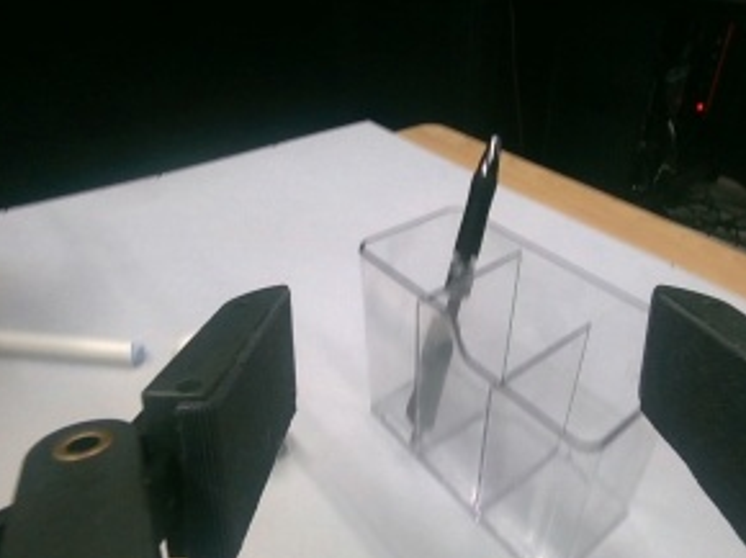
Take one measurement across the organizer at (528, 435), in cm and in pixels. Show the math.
True span ≈ 11.6 cm
Edge pixels: (417, 457), (595, 278)
Apparent span = √((595 - 417)² + (457 - 278)²) = 252 px
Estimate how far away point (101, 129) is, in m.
0.79
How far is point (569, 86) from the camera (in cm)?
162.0
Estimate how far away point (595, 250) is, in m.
0.44
